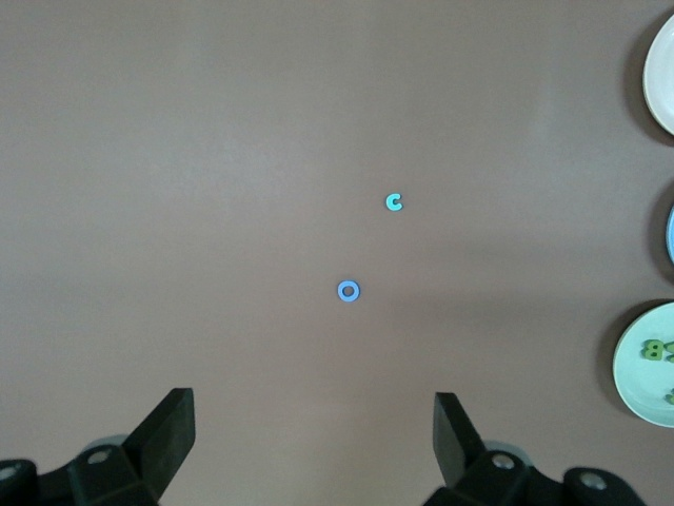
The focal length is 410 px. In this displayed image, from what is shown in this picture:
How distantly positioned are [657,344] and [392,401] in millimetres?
414

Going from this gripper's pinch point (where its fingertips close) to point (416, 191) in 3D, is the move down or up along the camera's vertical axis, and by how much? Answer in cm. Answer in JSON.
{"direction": "up", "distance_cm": 16.1}

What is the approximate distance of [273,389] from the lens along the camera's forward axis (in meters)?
0.662

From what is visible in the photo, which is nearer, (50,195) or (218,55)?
(218,55)

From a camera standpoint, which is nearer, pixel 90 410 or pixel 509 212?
pixel 509 212

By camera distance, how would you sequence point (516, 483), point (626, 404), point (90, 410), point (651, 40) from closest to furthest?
1. point (516, 483)
2. point (651, 40)
3. point (626, 404)
4. point (90, 410)

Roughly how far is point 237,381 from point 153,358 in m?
0.143

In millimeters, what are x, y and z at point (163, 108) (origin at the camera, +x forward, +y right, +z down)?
(608, -265, -224)

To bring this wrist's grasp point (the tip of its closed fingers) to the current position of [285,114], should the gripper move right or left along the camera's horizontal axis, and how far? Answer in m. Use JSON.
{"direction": "left", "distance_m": 0.070}

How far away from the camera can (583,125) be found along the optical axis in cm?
58.6

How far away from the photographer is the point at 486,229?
61.2 cm

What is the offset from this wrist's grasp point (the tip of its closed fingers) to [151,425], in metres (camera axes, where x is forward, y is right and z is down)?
(-0.043, -0.046, -0.012)

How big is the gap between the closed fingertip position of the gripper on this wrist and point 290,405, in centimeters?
53.6

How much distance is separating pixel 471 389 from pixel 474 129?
1.316ft

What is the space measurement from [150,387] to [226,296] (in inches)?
8.13

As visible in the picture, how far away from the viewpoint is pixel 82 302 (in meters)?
0.656

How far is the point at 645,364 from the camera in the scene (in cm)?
62.4

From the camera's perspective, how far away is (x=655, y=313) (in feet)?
1.997

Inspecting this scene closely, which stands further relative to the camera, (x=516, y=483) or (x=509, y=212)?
(x=509, y=212)

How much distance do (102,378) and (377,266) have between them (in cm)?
49.2

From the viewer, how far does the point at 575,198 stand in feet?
1.970

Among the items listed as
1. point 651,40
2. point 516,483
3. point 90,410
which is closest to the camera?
point 516,483

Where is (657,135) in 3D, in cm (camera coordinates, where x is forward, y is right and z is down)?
(58.3, 45.7, -17.6)

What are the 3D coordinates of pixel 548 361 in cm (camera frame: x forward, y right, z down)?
(63.6, 32.6, 16.2)

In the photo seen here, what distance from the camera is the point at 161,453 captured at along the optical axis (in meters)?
0.123

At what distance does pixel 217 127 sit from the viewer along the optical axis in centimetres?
60.9

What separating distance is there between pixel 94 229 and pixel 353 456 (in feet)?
1.823
